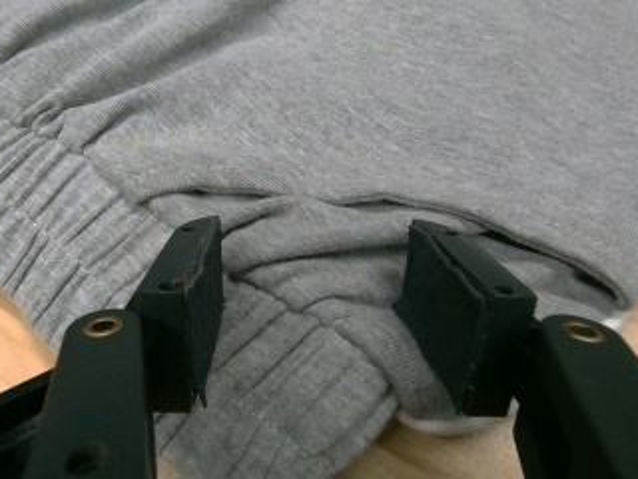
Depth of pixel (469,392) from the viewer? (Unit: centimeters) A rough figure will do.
8 centimeters
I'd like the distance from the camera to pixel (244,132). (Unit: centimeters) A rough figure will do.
14 centimeters
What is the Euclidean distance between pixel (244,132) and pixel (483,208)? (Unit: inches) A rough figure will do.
3 inches
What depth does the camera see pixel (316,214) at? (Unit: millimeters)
117 millimeters
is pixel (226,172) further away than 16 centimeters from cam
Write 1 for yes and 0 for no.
0
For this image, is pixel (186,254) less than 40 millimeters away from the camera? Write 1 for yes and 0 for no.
0
